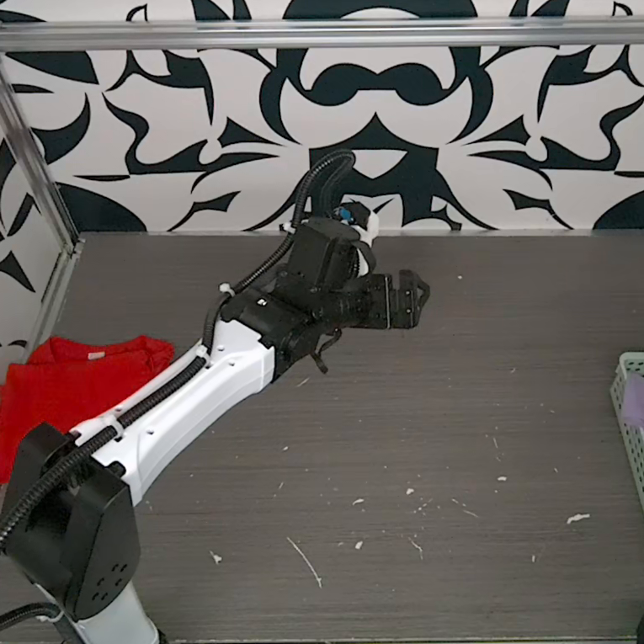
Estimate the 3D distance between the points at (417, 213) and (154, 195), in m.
0.508
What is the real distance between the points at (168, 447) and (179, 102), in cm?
73.1
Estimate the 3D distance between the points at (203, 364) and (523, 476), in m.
0.581
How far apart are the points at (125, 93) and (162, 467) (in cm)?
74.4
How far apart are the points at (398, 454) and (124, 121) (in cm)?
72.1
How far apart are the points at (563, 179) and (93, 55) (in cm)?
83.9
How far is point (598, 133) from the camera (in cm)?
112.3
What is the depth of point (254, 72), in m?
1.020
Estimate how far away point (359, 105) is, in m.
1.072
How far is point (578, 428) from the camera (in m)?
0.972
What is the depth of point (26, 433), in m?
0.461
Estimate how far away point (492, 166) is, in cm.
117.8
